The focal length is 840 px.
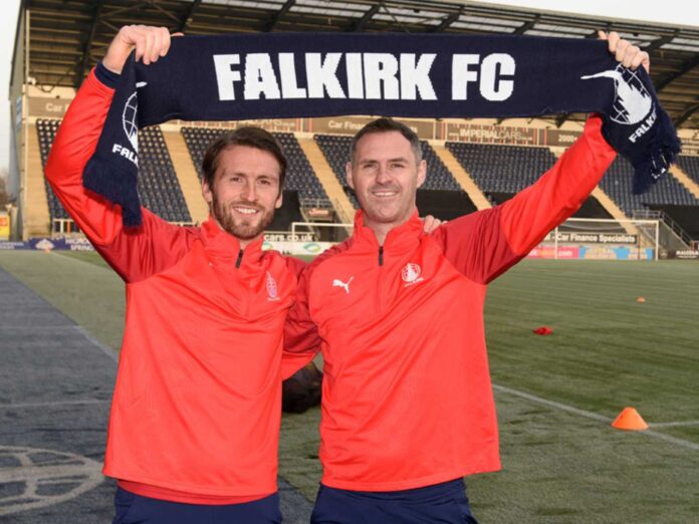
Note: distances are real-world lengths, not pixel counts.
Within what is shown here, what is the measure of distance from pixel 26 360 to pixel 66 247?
3301 centimetres

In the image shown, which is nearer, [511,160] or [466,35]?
[466,35]

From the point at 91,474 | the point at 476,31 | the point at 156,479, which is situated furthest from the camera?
the point at 476,31

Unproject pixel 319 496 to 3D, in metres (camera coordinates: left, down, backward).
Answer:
(0.10, 0.76, -2.74)

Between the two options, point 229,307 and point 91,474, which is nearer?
point 229,307

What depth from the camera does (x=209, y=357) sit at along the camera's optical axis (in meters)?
2.65

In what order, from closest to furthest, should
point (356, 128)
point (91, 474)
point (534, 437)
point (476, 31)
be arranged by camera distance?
point (91, 474)
point (534, 437)
point (476, 31)
point (356, 128)

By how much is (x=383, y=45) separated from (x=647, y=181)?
1117 millimetres

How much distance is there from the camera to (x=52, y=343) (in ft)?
32.9

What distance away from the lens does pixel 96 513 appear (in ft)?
13.6

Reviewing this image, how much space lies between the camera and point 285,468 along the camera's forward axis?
490 centimetres

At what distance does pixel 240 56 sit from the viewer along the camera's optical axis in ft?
10.6

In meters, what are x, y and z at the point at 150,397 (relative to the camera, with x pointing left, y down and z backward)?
(0.63, 0.43, -2.67)

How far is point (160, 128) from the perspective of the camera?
155 feet

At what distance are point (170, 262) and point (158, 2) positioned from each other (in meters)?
35.4

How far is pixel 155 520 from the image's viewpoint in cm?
254

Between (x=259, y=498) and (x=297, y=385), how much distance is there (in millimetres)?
3670

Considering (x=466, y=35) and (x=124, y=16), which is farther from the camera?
(x=124, y=16)

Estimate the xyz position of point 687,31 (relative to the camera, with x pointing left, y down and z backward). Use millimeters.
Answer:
(-16061, -10954, -40156)

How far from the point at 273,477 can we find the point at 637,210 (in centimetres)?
4933

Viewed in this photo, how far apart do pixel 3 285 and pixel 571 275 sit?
15837 mm

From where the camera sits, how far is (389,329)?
109 inches

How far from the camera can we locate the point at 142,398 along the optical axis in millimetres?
2672
